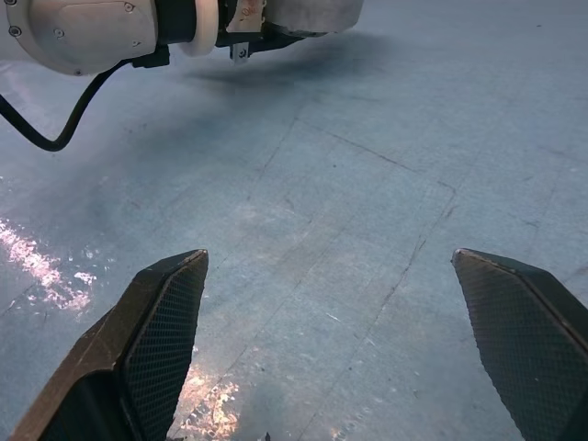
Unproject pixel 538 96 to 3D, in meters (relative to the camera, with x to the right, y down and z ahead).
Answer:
(0.147, -0.075, 0.213)

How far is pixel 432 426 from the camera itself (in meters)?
0.11

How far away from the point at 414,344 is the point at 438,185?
82 millimetres

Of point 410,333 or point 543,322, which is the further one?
point 410,333

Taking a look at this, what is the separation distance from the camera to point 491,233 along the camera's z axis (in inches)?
5.93

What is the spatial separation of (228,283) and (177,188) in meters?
0.07

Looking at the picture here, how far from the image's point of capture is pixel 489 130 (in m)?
0.20

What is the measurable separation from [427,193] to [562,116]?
98 mm

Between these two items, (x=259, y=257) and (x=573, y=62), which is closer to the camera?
(x=259, y=257)

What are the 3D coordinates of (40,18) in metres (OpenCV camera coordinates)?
(-0.116, -0.096, 0.169)

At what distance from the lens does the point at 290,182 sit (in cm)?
19.2

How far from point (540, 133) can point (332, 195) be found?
11.5 cm

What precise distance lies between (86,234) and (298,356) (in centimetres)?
12.9

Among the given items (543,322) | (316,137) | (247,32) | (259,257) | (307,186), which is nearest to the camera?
(543,322)

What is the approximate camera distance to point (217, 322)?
5.57 inches

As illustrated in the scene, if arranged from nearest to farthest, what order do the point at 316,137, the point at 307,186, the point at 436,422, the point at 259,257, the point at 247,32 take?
1. the point at 436,422
2. the point at 259,257
3. the point at 307,186
4. the point at 316,137
5. the point at 247,32

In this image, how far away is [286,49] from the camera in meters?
0.32

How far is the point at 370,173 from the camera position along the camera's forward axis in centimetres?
18.7

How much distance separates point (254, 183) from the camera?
195 millimetres

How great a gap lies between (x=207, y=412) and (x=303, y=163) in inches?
5.11

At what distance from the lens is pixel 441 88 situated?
23.2cm

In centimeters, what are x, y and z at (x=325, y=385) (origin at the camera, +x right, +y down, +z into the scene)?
(1.2, 5.3, 12.0)

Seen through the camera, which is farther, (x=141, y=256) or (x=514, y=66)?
(x=514, y=66)
